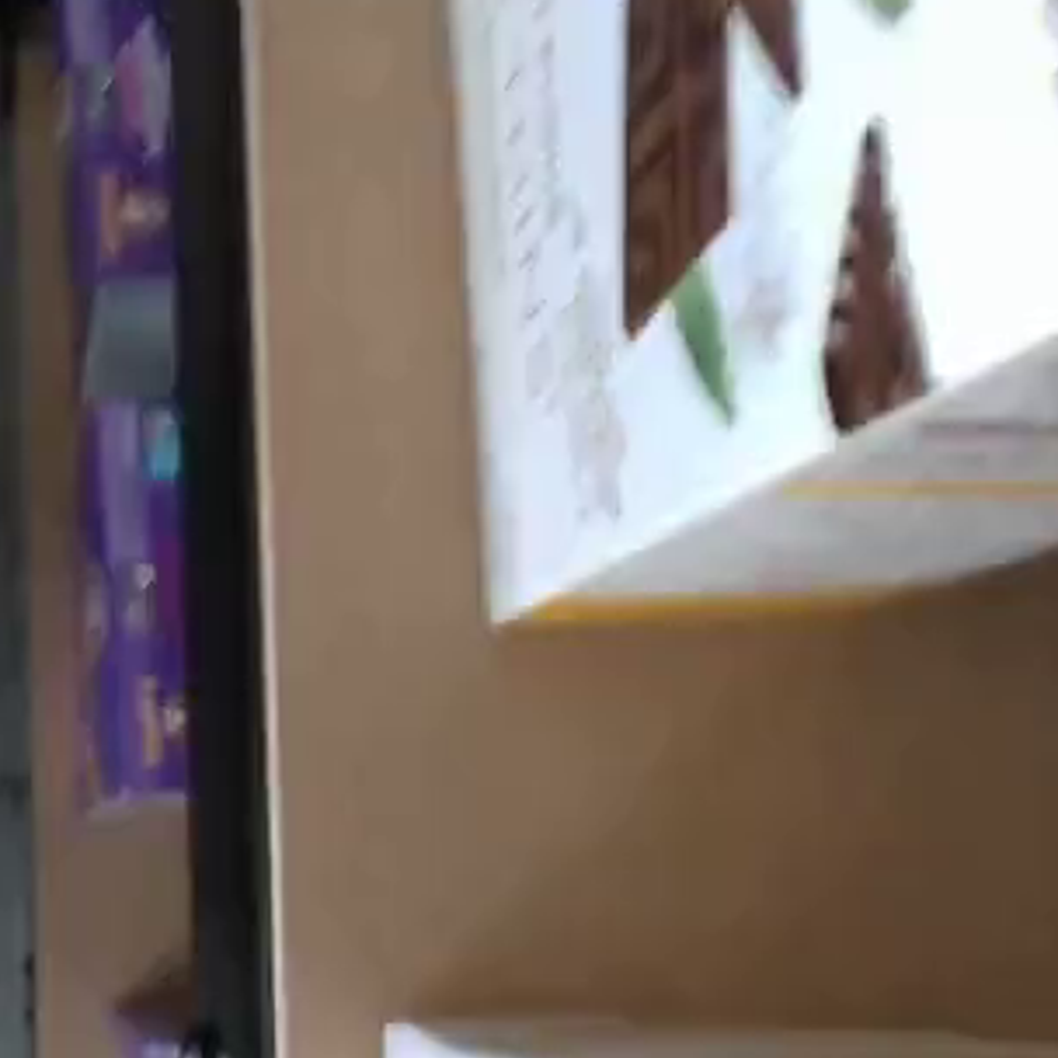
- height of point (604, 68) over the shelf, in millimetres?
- 69 mm
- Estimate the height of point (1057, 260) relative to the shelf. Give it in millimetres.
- 147 mm
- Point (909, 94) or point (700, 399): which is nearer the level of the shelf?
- point (700, 399)
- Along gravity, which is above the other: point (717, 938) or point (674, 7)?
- point (674, 7)
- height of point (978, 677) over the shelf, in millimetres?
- 0 mm
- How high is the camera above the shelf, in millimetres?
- 266 mm
